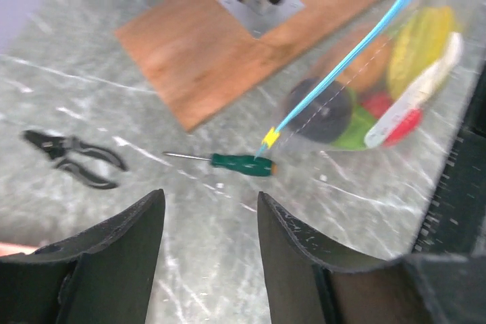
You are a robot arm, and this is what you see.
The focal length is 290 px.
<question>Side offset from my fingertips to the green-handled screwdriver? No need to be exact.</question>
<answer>Right by 49mm.</answer>
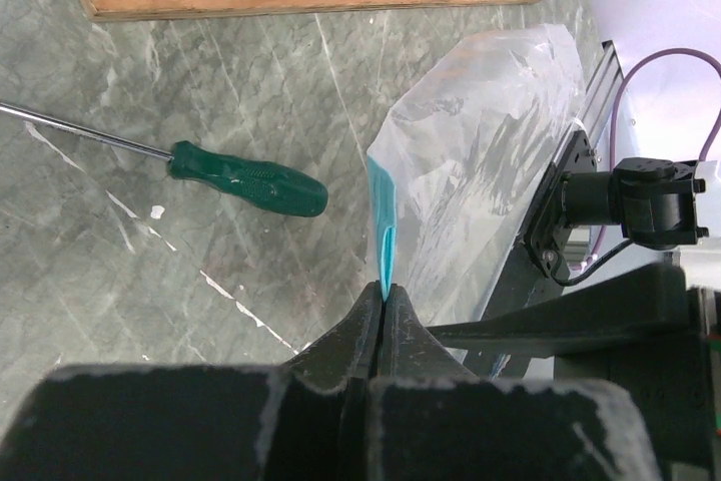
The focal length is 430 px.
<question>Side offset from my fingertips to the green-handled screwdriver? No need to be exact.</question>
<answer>Left by 72mm.</answer>
